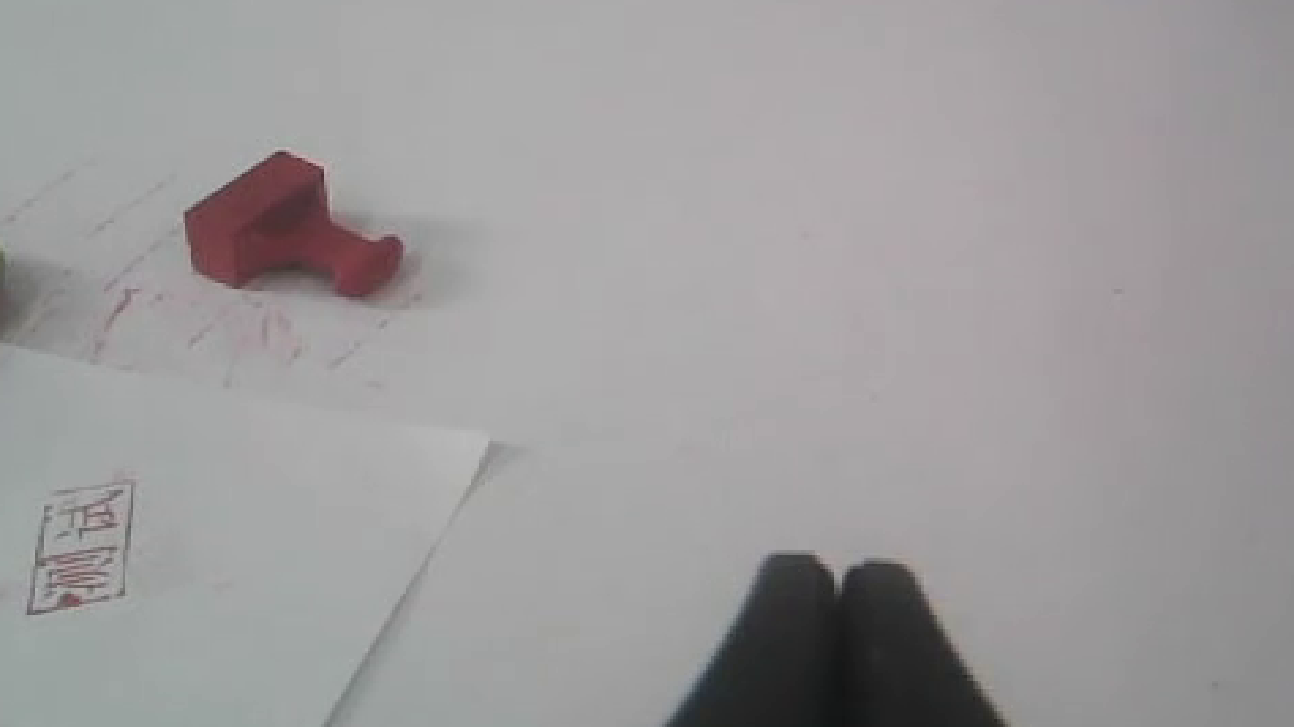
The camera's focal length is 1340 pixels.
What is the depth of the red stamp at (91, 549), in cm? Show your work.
True size ≈ 2.2 cm
Edge pixels: (40, 544), (127, 553)
Size in pixels = √((127 - 40)² + (553 - 544)²) = 87 px
Depth = focal length × true size / size in pixels = 1340 × 2.2 / 87 = 33.9 cm
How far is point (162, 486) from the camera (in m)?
0.346
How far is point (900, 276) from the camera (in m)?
0.425
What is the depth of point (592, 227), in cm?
44.2
